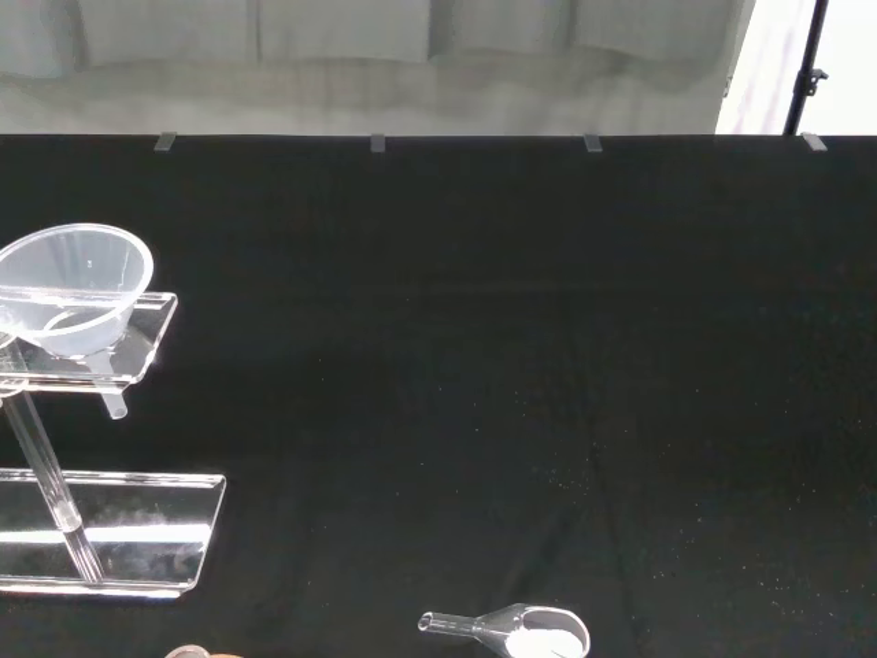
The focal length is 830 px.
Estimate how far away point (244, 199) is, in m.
0.930
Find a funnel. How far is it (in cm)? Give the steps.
Position in the image: (518, 631)
Endpoints: (421, 630), (587, 630)
Size in pixels = 587 - 421 = 166 px
True size ~ 10.4 cm
Distance = focal length * true size / size in pixels = 830 * 10.4 / 166 = 52.0 cm
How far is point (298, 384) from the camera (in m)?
0.708
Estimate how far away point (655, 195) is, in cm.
96.4
